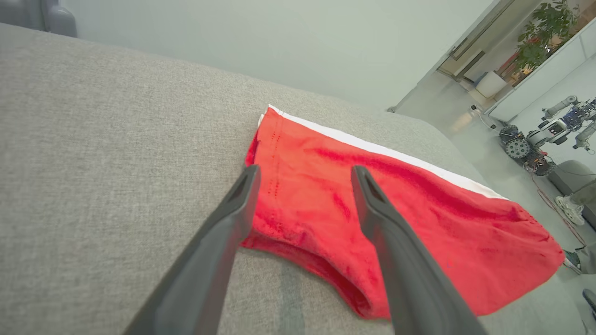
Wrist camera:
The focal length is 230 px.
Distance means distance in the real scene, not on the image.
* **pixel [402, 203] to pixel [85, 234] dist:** 0.21 metres
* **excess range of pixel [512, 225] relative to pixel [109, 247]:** 0.10 metres
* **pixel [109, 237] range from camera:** 0.10 metres
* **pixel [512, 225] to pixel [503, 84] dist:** 3.86 metres
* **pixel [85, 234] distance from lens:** 0.10 metres
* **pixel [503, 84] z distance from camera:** 2.91 metres
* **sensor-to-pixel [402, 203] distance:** 0.20 metres
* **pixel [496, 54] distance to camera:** 2.91 metres
